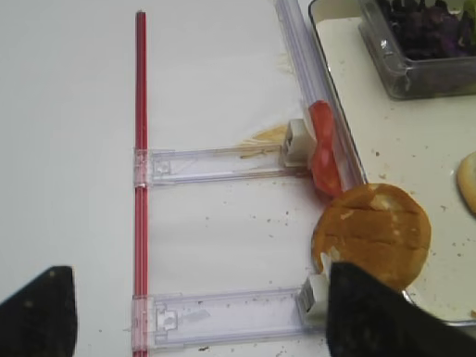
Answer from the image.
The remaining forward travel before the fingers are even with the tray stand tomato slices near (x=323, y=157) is 0.238 m.
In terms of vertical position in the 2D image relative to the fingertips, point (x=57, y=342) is further down.
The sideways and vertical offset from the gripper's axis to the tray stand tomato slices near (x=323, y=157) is 0.099 m right and 0.035 m down.
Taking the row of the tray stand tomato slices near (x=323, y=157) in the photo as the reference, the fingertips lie below it.
